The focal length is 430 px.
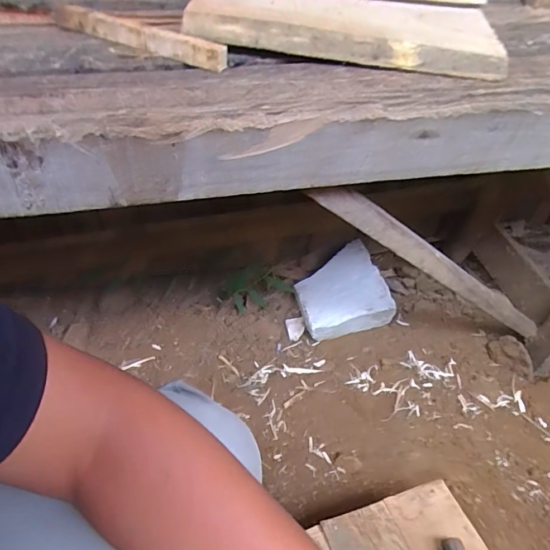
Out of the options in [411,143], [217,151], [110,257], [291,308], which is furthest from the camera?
[291,308]

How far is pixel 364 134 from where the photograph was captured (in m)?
0.418

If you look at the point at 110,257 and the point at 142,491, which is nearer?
the point at 142,491

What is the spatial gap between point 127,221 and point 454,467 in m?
0.727

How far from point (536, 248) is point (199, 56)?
1.074m

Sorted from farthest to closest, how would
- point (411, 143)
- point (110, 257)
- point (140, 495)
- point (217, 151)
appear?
point (110, 257), point (411, 143), point (217, 151), point (140, 495)

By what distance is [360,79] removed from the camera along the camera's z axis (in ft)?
1.437

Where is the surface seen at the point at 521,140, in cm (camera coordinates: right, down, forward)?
(25.9, -14.2, 47.0)

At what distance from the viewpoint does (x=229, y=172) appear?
1.352 feet

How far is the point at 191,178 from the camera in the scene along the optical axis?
1.335 ft

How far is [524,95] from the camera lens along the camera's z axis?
45.2 centimetres

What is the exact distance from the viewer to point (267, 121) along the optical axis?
0.387 meters

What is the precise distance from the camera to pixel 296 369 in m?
0.922

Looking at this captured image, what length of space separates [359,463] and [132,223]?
594mm

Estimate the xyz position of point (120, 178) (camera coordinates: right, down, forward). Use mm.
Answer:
(-140, -86, 387)

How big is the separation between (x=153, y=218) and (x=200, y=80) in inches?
17.12

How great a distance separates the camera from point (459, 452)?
78.0 cm

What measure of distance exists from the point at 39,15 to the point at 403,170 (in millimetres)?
460

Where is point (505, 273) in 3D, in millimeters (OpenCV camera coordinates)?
(554, -4, 1067)

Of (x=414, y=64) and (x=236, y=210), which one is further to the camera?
(x=236, y=210)

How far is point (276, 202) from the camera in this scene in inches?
35.54

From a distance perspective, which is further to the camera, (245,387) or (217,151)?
(245,387)

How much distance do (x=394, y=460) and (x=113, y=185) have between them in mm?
650
